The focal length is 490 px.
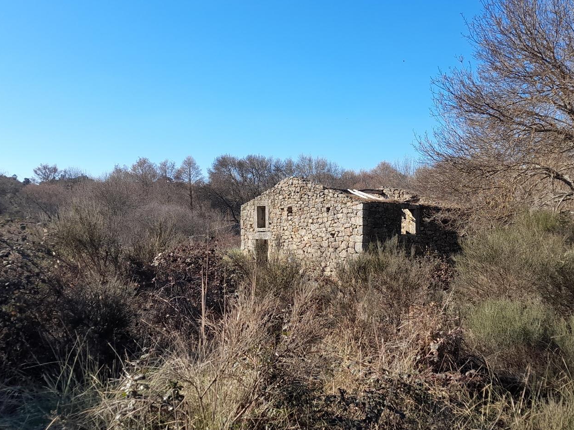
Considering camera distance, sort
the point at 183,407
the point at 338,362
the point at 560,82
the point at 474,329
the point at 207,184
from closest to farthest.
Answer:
the point at 183,407
the point at 338,362
the point at 474,329
the point at 560,82
the point at 207,184

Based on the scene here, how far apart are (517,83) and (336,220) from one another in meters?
7.94

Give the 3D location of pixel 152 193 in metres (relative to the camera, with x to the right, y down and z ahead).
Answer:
(-9.05, -1.38, 34.44)

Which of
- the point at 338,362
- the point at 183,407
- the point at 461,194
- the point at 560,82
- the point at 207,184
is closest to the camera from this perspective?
the point at 183,407

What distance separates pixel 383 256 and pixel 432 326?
574 centimetres

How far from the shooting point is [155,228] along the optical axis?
1127 cm

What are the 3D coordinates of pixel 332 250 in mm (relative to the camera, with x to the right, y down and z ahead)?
(1547, 1227, 16273)

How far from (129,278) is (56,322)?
302cm

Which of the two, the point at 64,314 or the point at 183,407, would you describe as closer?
the point at 183,407

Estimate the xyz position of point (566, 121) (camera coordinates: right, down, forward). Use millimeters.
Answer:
(5296, -1777, 8877)

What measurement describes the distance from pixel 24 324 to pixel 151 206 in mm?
22865

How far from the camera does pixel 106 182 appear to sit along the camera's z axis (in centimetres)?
3306

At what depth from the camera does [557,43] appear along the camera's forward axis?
8805mm

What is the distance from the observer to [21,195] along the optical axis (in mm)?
21524

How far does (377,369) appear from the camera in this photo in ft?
12.9

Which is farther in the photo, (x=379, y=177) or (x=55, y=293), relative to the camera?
(x=379, y=177)

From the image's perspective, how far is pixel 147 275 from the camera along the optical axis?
8297 mm

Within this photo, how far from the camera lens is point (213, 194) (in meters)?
40.6

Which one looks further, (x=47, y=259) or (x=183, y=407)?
(x=47, y=259)

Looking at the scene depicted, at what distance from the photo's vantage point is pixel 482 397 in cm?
411

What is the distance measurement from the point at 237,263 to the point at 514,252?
486 cm

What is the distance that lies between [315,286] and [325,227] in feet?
31.7

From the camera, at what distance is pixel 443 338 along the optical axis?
453 cm
